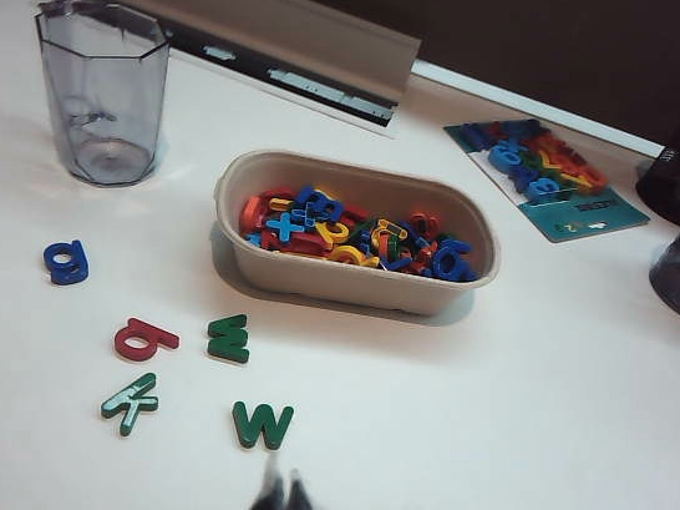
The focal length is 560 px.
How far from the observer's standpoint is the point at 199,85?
1.786ft

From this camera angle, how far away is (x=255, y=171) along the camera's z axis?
40.0 cm

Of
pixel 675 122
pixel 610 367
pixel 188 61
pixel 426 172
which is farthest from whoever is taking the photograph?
pixel 675 122

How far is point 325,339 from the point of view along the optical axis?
354 mm

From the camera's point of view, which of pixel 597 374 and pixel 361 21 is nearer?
pixel 597 374

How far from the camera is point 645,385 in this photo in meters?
0.387

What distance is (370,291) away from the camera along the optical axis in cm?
35.7

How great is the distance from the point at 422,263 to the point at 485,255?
0.138 feet

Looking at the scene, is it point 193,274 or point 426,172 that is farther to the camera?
point 426,172

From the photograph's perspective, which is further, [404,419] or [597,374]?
[597,374]

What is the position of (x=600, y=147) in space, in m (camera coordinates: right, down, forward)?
(0.291, -0.119, 0.640)

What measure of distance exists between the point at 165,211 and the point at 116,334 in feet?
0.385

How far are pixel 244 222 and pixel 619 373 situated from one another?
27.8 cm

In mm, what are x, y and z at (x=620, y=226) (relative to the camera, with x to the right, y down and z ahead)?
(259, -26, 527)

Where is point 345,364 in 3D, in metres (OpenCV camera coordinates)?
(0.003, 0.067, 0.344)

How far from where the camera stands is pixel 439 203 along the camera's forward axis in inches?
16.79

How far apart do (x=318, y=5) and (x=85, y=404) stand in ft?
1.566

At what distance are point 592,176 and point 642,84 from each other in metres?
0.126

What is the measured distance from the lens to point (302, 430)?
30.5 centimetres

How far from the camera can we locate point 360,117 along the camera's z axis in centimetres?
56.9

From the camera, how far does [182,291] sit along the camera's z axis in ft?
1.171

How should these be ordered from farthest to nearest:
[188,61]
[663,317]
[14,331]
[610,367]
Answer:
[188,61]
[663,317]
[610,367]
[14,331]

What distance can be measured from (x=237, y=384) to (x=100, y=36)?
262mm
